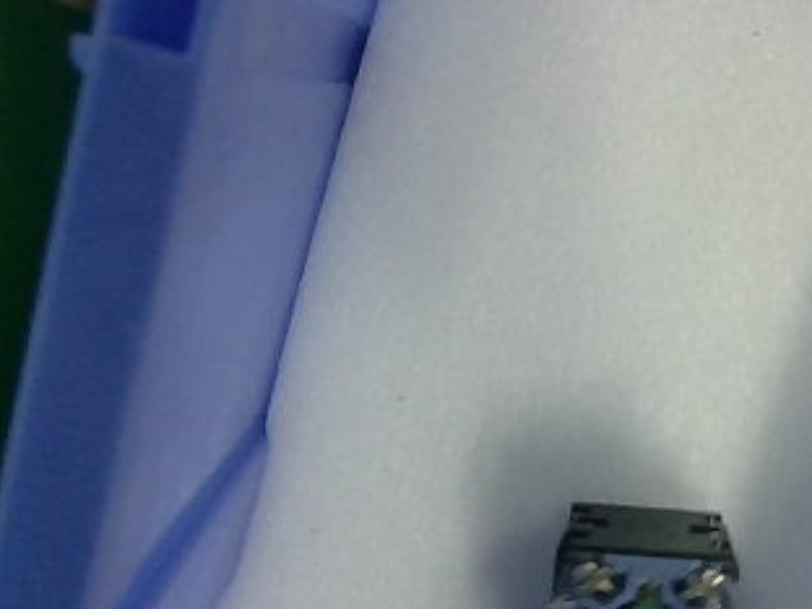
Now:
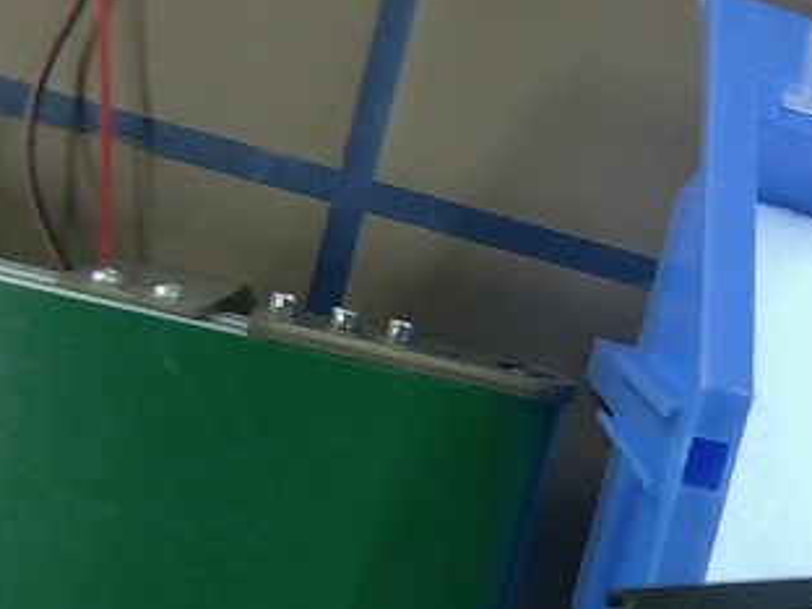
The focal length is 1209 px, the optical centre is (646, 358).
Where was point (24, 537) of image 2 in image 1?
out of view
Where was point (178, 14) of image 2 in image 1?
out of view
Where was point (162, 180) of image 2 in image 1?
out of view
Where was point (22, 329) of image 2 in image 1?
out of view
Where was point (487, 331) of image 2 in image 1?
out of view
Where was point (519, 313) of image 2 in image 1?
out of view
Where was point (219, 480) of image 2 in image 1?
out of view
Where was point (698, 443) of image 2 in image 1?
out of view
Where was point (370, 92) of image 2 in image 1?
out of view
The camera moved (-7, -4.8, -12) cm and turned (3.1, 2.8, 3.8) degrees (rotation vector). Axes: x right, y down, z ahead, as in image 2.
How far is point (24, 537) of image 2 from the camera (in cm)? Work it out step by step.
In image 1: out of view, so can't triangulate
Estimated depth ≈ 28.8 cm
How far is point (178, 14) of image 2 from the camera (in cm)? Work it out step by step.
In image 1: out of view, so can't triangulate
Estimated depth ≈ 33.9 cm
